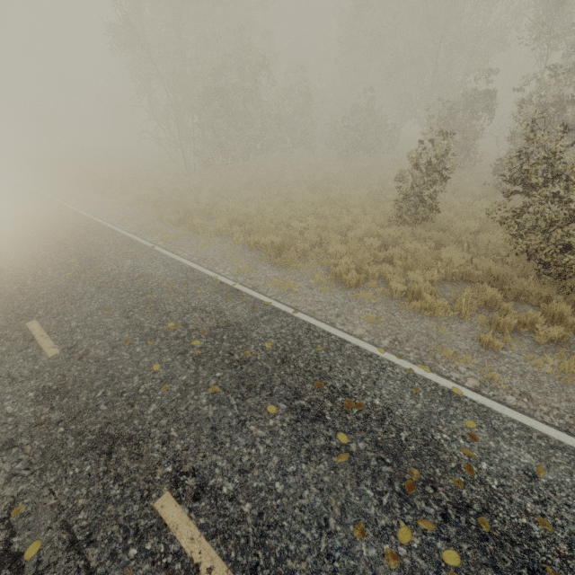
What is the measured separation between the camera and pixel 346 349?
16.7 feet

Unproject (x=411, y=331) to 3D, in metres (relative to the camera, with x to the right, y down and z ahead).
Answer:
(2.46, 0.87, 5.73)

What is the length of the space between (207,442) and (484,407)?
3.84 m

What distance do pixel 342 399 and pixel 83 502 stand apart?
3283 mm

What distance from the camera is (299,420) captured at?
3885 millimetres

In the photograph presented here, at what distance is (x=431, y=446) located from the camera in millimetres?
3576

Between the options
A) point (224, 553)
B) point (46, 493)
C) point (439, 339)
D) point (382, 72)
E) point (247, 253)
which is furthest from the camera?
point (382, 72)

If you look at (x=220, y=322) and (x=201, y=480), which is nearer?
(x=201, y=480)

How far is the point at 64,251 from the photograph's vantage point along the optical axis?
8867mm

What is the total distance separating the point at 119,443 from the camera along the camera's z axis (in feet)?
12.0

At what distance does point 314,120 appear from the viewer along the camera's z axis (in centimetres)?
2545

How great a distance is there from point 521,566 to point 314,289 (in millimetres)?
5340

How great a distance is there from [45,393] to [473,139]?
2088 cm

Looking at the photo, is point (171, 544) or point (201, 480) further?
point (201, 480)

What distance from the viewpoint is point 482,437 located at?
12.1 feet

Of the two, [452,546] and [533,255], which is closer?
[452,546]

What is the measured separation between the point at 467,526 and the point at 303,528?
5.41 feet

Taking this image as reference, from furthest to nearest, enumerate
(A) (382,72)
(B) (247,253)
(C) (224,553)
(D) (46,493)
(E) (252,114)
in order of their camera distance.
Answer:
(A) (382,72), (E) (252,114), (B) (247,253), (D) (46,493), (C) (224,553)

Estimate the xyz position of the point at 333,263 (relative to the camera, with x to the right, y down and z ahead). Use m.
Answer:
(1.32, -0.68, 8.22)

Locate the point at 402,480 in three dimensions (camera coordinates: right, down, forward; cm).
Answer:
(129, 218, 325)

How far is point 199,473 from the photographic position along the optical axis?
333 cm

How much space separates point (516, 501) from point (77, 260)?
10.4 meters

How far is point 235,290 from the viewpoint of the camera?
6.86m
